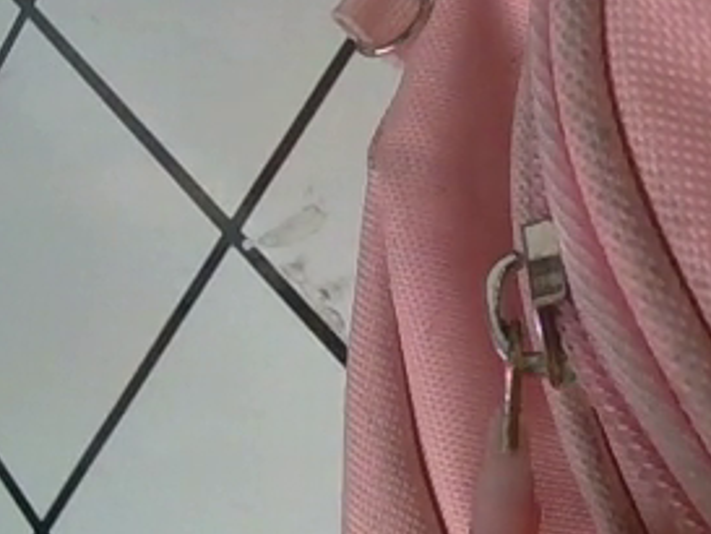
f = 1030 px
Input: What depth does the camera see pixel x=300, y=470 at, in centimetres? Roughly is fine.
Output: 23cm
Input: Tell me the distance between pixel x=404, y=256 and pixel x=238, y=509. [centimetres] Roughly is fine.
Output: 13cm
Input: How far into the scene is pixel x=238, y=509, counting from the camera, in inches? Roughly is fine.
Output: 9in
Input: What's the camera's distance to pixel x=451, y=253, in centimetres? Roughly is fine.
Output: 12cm
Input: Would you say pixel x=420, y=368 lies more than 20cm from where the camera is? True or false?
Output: false
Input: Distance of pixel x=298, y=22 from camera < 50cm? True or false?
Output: true
